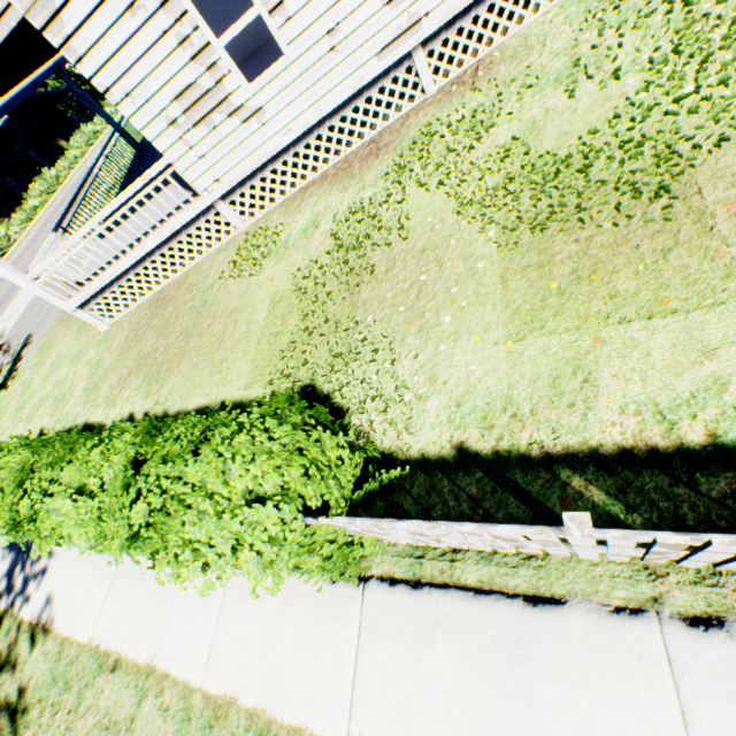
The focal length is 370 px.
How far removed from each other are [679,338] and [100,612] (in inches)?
292

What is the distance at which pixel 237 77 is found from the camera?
6.62 m

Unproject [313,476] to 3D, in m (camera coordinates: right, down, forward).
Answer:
(-0.42, 0.83, 2.80)

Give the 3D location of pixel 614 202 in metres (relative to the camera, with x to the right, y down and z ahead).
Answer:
(2.78, -1.86, 4.15)

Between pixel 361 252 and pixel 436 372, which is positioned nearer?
pixel 436 372

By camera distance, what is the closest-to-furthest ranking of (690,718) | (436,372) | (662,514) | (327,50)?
(690,718) < (662,514) < (436,372) < (327,50)

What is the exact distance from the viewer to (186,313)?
8.21 metres

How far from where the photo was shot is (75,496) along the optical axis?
332 cm

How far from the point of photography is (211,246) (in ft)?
30.7

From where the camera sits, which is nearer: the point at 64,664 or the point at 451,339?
the point at 451,339

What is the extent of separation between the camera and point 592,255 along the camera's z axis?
3.97 m

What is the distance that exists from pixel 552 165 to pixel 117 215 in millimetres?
8581

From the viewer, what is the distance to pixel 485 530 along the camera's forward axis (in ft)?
7.30

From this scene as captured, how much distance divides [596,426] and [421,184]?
4635 millimetres

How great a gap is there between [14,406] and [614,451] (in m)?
14.9

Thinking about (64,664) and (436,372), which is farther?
(64,664)

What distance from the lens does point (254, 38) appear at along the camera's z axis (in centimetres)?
1364

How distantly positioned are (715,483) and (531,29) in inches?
322

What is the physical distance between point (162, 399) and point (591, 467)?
22.8 feet

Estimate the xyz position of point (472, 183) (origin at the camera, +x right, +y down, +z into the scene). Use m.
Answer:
(1.56, -2.76, 5.51)

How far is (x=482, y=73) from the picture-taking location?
688cm

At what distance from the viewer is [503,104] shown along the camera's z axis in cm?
609

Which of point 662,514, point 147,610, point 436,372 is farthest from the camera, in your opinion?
point 147,610
